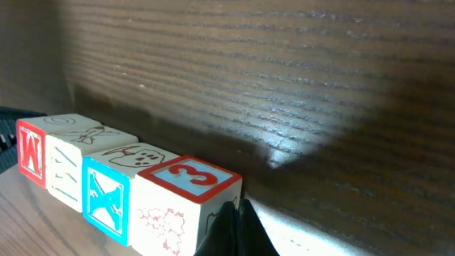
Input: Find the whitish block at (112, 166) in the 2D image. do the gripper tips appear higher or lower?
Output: Lower.
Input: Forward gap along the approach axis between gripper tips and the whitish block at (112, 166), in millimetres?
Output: 13mm.
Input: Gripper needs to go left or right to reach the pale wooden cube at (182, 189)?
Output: Left.
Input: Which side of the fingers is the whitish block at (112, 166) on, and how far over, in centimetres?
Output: Left: 4.5cm.
